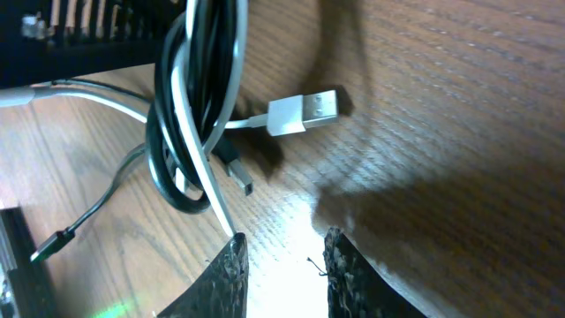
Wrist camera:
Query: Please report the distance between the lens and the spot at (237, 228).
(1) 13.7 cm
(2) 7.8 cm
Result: 1
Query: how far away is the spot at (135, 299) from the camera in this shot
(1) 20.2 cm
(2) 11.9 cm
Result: 1
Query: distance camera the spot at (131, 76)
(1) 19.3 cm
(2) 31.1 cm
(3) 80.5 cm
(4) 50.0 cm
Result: 1
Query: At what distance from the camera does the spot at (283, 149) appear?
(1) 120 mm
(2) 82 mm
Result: 1
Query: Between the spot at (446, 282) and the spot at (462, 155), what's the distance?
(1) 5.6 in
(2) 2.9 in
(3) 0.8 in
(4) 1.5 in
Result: 4
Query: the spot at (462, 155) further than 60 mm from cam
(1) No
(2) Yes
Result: 2
